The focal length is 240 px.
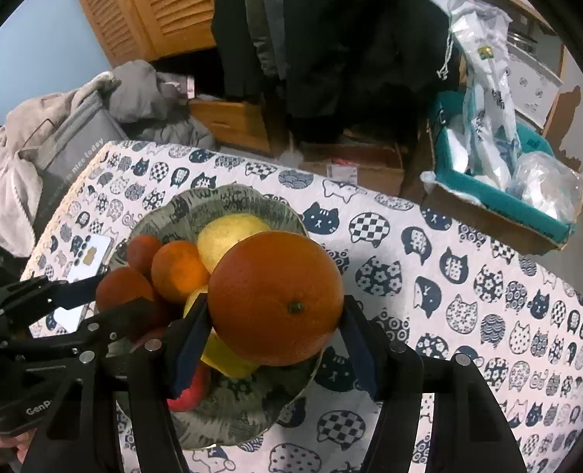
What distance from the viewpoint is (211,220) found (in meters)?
0.271

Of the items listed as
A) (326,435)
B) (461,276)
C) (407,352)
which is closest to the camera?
(407,352)

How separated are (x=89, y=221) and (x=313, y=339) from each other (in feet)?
1.394

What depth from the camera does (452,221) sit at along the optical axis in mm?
210

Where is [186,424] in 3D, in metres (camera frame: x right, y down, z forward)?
(-0.099, 0.185, 0.163)

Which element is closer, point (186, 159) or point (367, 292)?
point (367, 292)

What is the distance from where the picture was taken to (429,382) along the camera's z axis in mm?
61

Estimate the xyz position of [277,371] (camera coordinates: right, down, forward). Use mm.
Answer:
(-10, 113, 178)

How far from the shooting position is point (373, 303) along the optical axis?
0.185 meters

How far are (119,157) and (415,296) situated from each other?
20.20 inches

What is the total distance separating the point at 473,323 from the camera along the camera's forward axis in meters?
0.175

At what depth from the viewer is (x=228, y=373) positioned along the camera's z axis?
0.153 meters

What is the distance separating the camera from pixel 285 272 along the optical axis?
0.094 metres

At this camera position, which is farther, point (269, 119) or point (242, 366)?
point (269, 119)

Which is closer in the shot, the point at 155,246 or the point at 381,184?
the point at 155,246

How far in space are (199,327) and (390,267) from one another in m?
0.165

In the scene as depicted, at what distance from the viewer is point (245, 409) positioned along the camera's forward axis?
166 mm

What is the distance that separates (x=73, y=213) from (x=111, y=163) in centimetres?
12.8

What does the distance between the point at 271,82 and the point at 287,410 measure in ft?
1.830

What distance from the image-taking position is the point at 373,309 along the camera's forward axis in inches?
7.17

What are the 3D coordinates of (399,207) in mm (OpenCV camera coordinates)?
(109, -29, 222)

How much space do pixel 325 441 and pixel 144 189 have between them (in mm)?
391

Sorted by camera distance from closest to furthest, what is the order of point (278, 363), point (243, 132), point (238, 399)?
1. point (278, 363)
2. point (238, 399)
3. point (243, 132)
